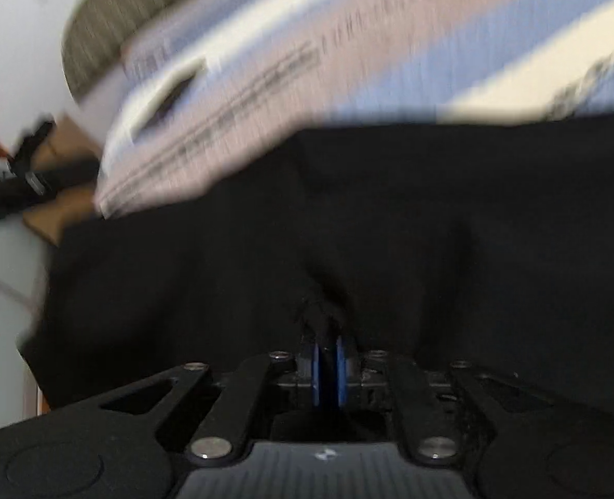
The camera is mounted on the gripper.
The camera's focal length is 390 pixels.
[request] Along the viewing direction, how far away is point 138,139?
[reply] around 48.4 cm
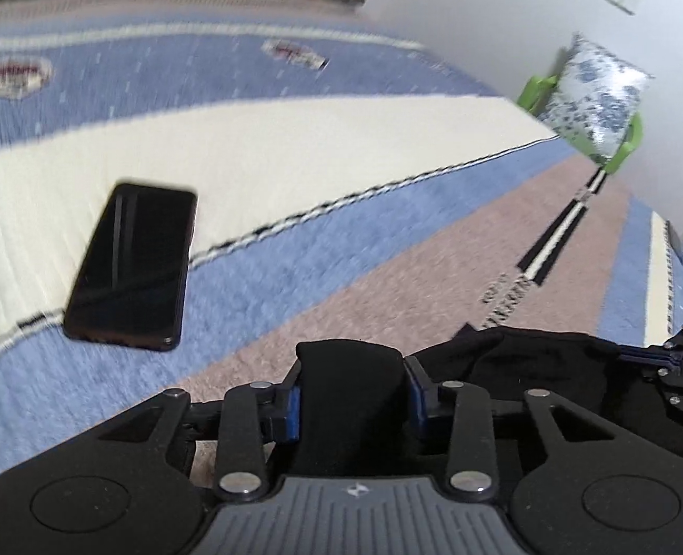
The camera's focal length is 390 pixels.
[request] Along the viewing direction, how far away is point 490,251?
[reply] around 41.9 cm
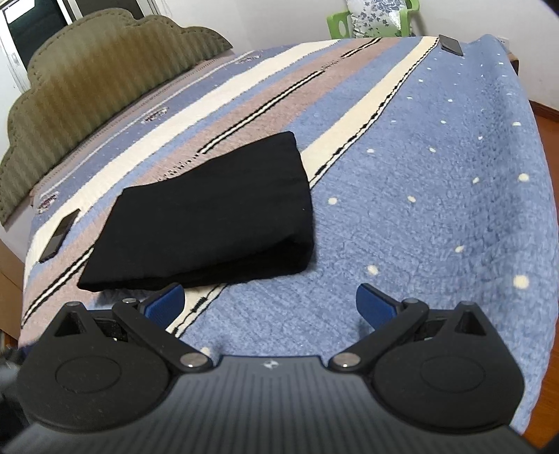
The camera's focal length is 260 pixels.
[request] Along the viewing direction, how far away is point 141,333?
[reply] around 6.6 cm
